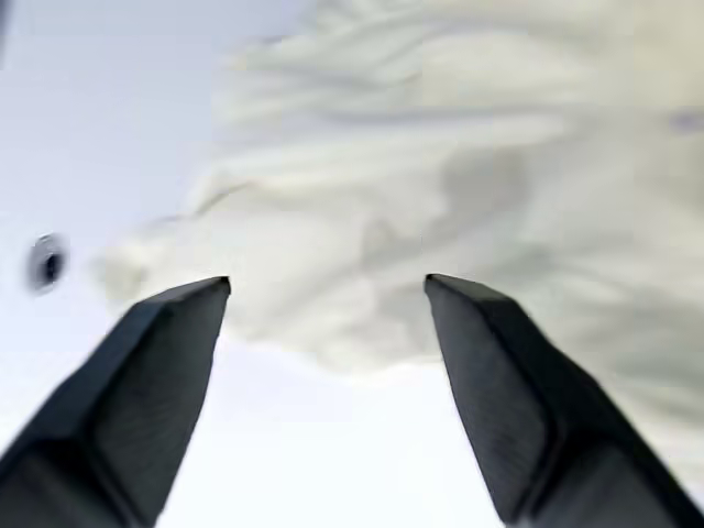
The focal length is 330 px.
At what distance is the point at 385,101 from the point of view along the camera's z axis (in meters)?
0.255

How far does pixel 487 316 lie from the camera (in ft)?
0.219

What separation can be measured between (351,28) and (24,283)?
412 millimetres

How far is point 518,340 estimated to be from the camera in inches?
2.44

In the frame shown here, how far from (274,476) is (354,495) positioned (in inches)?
2.25

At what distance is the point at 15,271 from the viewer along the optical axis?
1.165ft

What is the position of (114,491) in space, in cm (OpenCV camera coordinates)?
(-3.9, 3.5, 5.4)

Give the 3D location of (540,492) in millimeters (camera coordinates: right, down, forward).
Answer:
(32, 36, 56)

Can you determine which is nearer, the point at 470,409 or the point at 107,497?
the point at 107,497

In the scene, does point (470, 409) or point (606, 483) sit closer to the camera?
point (606, 483)

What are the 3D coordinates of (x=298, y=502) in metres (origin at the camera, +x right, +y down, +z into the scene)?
(-0.034, 0.145, 0.218)

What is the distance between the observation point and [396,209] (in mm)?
236

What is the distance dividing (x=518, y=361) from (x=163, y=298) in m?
0.074

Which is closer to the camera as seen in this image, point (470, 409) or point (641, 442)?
point (641, 442)

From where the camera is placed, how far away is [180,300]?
0.242ft

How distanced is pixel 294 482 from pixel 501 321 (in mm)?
212

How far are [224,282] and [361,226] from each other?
0.493 ft

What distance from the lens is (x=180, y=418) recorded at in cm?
7.3

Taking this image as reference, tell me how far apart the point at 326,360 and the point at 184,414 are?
0.525 feet

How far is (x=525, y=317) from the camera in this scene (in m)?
0.068

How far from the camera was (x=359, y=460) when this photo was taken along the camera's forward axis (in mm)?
213
